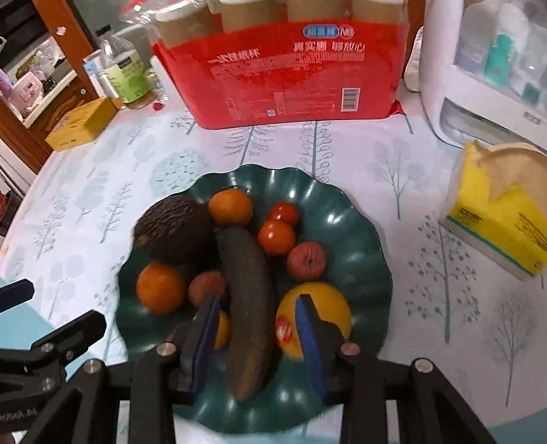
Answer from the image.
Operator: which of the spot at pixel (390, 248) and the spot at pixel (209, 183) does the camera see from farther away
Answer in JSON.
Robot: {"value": "spot at pixel (209, 183)"}
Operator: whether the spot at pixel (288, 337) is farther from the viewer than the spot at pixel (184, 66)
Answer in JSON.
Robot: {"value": false}
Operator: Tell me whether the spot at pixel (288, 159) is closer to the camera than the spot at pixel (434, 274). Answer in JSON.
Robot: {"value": false}
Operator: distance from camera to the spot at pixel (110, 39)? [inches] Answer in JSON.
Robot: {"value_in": 11.5}
